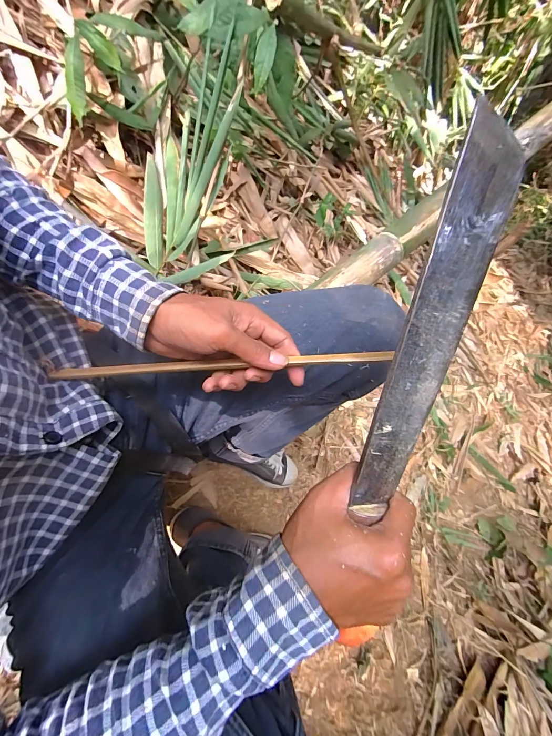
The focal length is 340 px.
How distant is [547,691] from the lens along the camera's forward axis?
0.757 meters

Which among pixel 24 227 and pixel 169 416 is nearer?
pixel 24 227

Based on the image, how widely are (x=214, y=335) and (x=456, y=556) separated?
1161 mm

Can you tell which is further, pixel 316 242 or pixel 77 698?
pixel 316 242

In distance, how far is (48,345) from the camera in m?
0.319

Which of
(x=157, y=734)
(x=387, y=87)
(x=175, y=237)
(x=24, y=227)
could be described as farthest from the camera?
(x=387, y=87)

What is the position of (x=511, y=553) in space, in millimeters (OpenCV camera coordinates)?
(786, 618, 1118)

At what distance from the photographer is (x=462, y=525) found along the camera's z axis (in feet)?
3.816

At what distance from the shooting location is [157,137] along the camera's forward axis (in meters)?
0.676

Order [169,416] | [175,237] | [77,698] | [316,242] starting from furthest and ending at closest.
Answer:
[316,242]
[175,237]
[169,416]
[77,698]

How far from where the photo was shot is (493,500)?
1.279 metres

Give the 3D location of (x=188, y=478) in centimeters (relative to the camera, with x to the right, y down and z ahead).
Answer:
(-16.8, 21.2, 64.2)

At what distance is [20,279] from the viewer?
0.291 m

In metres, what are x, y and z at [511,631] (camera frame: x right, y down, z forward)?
(0.579, 0.649, 0.826)

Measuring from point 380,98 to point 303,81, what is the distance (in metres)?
0.426

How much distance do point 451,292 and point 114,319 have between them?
250mm

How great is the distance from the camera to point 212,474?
0.679 m

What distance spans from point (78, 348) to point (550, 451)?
2152mm

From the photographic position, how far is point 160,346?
0.935 ft

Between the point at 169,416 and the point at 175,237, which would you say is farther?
the point at 175,237

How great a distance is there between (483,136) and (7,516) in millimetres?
404

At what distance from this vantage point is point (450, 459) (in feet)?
4.153

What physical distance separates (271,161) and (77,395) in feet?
2.908
